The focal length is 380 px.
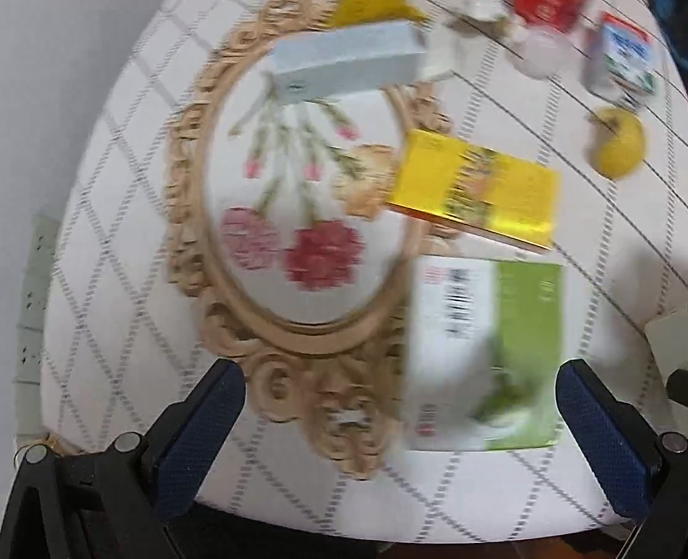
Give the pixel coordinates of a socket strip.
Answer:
(36,300)

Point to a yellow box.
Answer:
(475, 190)

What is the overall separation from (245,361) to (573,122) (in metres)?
0.260

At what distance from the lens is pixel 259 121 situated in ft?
0.772

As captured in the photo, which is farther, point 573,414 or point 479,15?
point 479,15

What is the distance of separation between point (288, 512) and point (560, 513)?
6.25 inches

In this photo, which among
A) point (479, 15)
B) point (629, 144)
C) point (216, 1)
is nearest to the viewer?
point (629, 144)

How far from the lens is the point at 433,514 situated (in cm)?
17.8

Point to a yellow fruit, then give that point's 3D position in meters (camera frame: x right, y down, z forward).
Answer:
[619,140], at (0.179, -0.090, 0.188)

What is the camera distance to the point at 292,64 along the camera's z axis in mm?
215

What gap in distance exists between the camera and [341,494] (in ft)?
0.615

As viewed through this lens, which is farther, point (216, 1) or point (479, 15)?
point (216, 1)

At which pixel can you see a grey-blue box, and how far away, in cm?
(347,64), 21.5 cm

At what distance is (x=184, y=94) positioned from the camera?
25.2cm

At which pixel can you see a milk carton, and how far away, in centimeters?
(626, 57), 18.9 centimeters

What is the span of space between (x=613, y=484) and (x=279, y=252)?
0.194 m

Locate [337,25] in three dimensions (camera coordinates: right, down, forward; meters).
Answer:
(-0.011, -0.192, 0.242)

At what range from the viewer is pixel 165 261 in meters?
0.227

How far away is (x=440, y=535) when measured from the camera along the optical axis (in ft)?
0.574

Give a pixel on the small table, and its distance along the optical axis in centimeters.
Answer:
(106, 215), 24.2 centimeters

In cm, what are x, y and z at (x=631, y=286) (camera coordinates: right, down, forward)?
(17.3, 0.8, 18.2)

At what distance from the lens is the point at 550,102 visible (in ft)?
0.690

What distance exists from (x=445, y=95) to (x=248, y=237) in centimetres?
15.5
